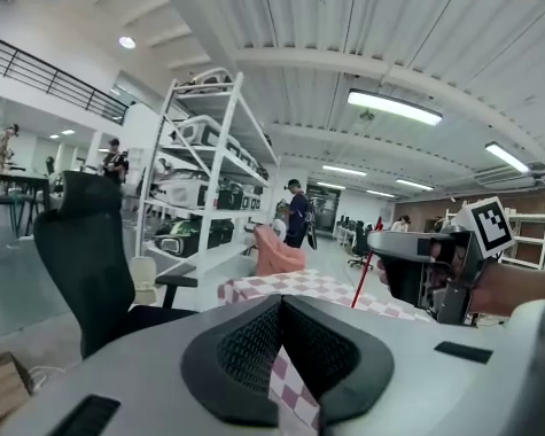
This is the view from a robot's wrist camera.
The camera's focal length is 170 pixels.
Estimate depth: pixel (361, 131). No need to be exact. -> The depth is 289 cm.
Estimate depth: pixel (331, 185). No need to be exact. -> The depth is 512 cm.
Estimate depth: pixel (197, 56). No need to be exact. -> The depth is 352 cm.
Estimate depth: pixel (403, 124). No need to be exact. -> The depth is 221 cm.
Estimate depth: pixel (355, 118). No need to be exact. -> The depth is 256 cm.
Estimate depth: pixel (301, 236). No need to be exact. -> The depth is 291 cm.
